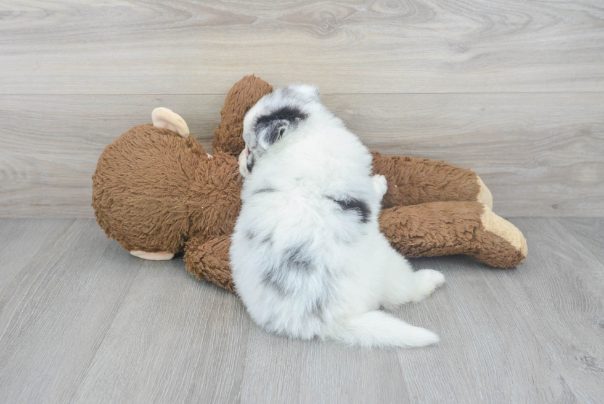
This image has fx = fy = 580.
Input: how long is the thing, the brown teddy bear
Output: Probably 44.0 cm.
Input: Does the brown teddy bear fit in 10 cm of space side to side? Yes or no?
Output: no
Input: How far into the scene is the brown teddy bear, counting from the camera?
Output: 59.2 cm.
